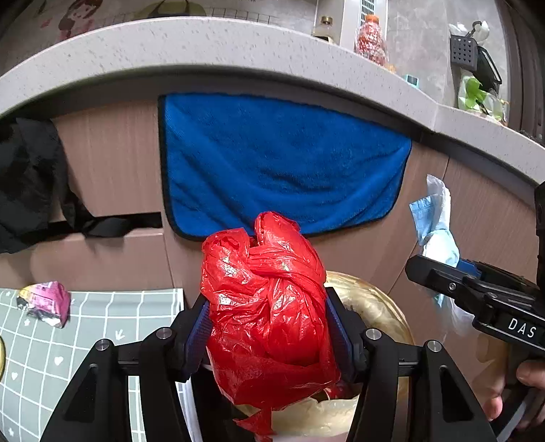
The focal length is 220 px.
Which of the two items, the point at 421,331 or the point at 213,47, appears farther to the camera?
the point at 421,331

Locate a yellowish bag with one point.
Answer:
(371, 302)

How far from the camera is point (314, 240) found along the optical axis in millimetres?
332

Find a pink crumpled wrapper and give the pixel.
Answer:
(45,302)

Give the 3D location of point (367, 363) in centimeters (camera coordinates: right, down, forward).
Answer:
(3.4, 5.0, 6.1)

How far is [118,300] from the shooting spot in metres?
0.238

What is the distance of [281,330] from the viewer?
0.084m

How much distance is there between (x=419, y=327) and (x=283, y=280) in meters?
0.416

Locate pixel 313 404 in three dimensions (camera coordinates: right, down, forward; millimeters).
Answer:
(44, 188, 165)

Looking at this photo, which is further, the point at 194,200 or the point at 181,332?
the point at 194,200

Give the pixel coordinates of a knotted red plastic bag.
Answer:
(267,313)

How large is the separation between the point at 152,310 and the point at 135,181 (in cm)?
16.5

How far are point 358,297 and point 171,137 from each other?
322 mm

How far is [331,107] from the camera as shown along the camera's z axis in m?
0.239

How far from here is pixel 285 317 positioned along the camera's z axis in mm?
87

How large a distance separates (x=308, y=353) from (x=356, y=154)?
0.844ft

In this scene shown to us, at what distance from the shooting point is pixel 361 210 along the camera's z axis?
31.8 centimetres

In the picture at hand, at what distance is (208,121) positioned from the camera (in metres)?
0.193

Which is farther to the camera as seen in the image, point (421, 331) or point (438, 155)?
point (421, 331)

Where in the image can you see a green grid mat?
(70, 334)

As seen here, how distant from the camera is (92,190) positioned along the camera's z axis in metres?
0.186

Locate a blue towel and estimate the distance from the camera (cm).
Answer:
[278, 162], 24.0 cm

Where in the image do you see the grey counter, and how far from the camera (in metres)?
[196,51], 0.143 metres
